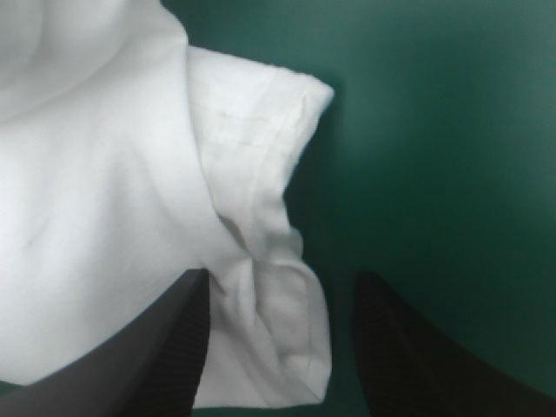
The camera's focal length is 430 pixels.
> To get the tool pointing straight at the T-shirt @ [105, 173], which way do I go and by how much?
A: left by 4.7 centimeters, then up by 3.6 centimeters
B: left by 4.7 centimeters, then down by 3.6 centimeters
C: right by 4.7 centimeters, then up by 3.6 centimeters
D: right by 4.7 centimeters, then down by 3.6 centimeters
A
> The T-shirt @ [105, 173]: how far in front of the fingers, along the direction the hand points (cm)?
0.6 centimeters
